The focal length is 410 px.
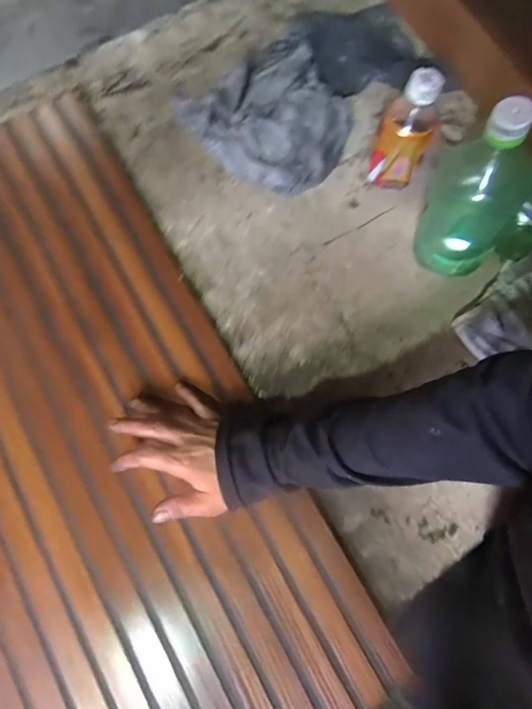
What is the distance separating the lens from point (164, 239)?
1.612ft

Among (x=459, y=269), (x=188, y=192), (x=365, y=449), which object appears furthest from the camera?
(x=188, y=192)

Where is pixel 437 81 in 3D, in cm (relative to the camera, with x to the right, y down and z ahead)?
(16.6, -26.3, 39.5)

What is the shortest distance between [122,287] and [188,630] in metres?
0.36

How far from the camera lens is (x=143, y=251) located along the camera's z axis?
1.585 ft

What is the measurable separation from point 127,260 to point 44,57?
5.964 feet

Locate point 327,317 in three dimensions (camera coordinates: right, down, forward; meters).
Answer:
(0.071, -0.043, 0.474)

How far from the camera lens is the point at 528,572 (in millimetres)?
273

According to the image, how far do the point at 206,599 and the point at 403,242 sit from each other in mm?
452

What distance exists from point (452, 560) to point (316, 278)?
0.34 meters

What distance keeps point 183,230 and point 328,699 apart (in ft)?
1.68

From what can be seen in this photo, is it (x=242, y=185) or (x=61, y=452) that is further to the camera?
(x=242, y=185)

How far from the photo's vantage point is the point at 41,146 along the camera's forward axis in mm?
515

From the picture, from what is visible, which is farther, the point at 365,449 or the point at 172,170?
the point at 172,170

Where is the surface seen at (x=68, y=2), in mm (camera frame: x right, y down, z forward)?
(-770, -1373, 1633)

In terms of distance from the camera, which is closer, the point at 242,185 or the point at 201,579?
the point at 201,579

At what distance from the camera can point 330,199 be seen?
0.51 metres

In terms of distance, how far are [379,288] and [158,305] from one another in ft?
0.84

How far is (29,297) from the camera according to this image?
46.8cm

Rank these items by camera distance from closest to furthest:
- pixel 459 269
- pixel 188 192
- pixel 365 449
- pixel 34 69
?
pixel 365 449 < pixel 459 269 < pixel 188 192 < pixel 34 69

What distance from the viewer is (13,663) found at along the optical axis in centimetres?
37.9

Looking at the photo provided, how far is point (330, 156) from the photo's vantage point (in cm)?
51.6

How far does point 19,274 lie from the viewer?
475 mm
